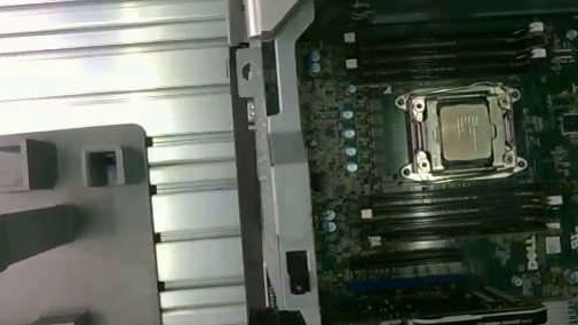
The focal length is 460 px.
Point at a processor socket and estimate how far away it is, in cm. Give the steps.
Pixel: (460, 126)
Endpoints: (408, 136), (512, 129)
Size in pixels = sqrt((512 - 408)^2 + (136 - 129)^2) = 104 px
Actual size ≈ 8.4 cm
Distance from the camera = focal length * actual size / size in pixels = 460 * 8.4 / 104 = 37.2 cm
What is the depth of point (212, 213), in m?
0.374
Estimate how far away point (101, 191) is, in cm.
36.6
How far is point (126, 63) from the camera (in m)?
0.376
